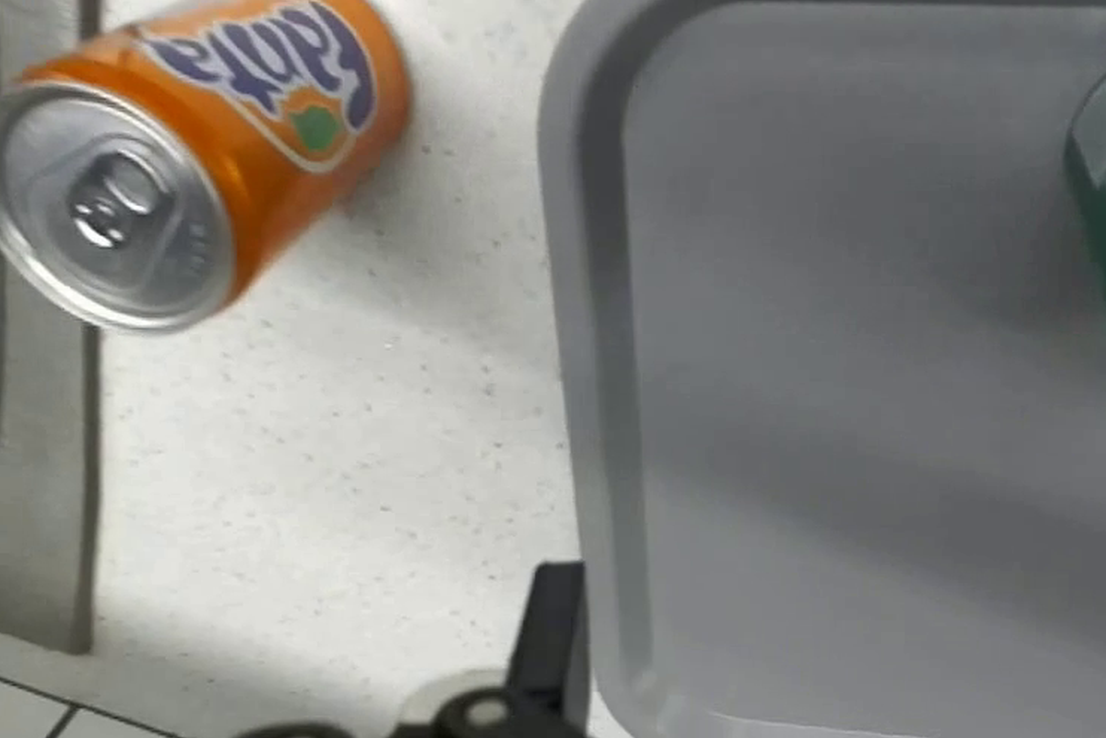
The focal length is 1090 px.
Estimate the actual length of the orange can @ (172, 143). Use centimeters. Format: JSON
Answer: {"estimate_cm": 11.0}
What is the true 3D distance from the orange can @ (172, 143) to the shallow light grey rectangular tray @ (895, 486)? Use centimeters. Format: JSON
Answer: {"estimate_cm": 22.9}
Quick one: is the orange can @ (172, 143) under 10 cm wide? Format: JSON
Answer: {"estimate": true}
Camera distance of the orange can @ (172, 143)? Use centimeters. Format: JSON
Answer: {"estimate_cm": 21.0}
